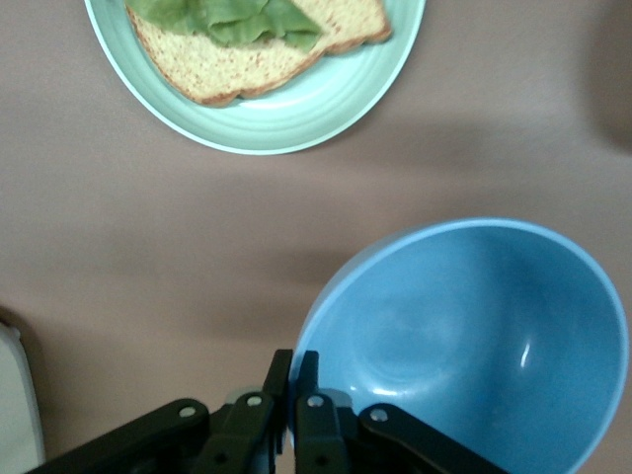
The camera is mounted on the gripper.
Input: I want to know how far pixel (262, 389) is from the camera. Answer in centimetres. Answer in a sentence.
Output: The range from the camera to pixel (262, 389) is 13.0 centimetres.
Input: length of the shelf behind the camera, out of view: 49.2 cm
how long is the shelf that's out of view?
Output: the shelf is 49.2 cm long.
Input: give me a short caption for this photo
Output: robot gripper at work near a sandwich
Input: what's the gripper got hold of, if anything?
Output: the rim of a blue bowl
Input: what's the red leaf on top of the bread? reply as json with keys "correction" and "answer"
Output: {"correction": "the leaf is green, not red", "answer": "it looks like lettuce"}
